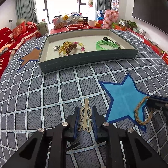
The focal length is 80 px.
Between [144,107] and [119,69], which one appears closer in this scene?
[144,107]

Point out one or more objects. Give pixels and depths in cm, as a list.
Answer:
- grid cloth (33, 97): 14.3 cm
- gold hair clip (85, 115): 12.1 cm

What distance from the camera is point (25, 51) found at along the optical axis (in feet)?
0.925

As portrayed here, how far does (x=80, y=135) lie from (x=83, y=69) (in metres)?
0.135

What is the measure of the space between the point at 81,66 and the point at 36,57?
0.172 metres

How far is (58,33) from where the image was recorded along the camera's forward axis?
28.0 centimetres

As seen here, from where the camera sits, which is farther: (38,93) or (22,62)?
(22,62)

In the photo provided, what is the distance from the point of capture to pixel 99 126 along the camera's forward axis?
0.076m

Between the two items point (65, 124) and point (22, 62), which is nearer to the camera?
point (65, 124)

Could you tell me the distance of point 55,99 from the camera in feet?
0.456

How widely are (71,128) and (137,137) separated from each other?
0.068 meters

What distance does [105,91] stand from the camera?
0.148 m

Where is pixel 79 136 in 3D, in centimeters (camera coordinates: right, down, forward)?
(-0.7, 7.9, 10.1)

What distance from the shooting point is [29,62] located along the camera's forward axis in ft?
0.721

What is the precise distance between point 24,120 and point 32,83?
92 millimetres

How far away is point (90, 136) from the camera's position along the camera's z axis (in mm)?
101

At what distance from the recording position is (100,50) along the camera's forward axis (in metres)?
0.172

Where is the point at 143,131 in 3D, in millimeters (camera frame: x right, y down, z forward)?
(108, 85, 94)
